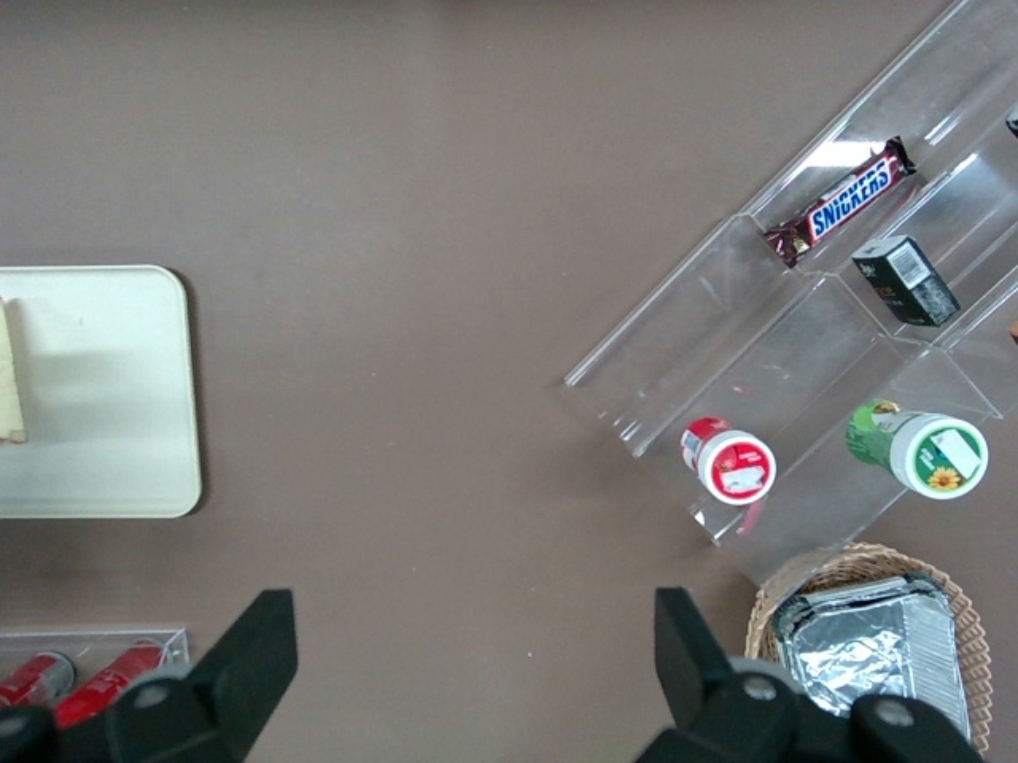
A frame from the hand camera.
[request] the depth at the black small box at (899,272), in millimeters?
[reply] 462 mm
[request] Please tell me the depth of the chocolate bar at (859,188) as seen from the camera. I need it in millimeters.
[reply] 520 mm
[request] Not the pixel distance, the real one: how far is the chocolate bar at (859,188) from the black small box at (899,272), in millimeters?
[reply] 98 mm
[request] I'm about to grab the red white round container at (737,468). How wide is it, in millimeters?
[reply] 46 mm
